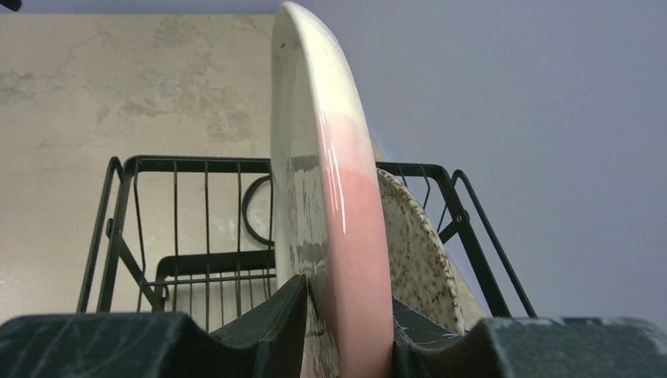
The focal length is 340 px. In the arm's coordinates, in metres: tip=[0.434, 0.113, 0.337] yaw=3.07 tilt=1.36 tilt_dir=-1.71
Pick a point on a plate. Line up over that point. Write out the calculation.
Plate: pixel (327, 204)
Where the gripper would land: (261, 377)
Offset right in the picture ≈ -0.021 m, after correcting for the viewing angle (in raw pixels, the point is right of the landing spot)
Offset up in the picture ≈ -0.013 m, after correcting for the viewing angle (in raw pixels, the point is above the landing spot)
Picture right, in the arm's axes = (cos(yaw), sin(yaw)) = (cos(3.07), sin(3.07)) = (-0.997, 0.072)
Picture up, in the arm's axes = (-sin(yaw), cos(yaw)) = (-0.072, -0.997)
Move = offset right × picture right + offset up × picture up = -0.021 × (-0.997, 0.072) + (-0.013) × (-0.072, -0.997) = (0.022, 0.011) m
Goal = tip + move = (0.434, 0.113) + (0.022, 0.011) = (0.456, 0.124) m
Length of the move = √(0.022² + 0.011²) = 0.025 m
Lined up to begin with (within 0.02 m)? 0.025 ≥ 0.02, so no
